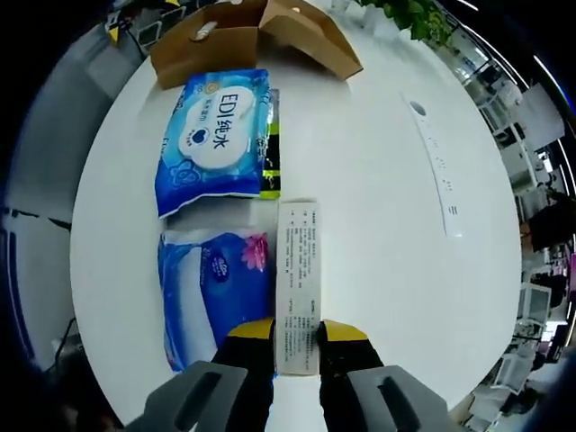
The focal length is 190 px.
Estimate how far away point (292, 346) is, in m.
0.10
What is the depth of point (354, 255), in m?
0.19
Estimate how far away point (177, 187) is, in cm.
13.9
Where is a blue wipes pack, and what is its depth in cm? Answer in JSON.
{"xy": [214, 135], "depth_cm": 15.0}
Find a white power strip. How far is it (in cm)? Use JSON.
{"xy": [437, 171], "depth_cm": 23.9}
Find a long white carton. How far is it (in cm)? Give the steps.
Position in the image: (297, 283)
Endpoints: (275, 287), (320, 287)
Size in pixels = 320 − 275 = 45 px
True size ≈ 2.7 cm
Distance from the camera = focal length × true size / size in pixels = 190 × 2.7 / 45 = 11.4 cm
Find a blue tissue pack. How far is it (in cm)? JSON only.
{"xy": [209, 292], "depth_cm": 10.4}
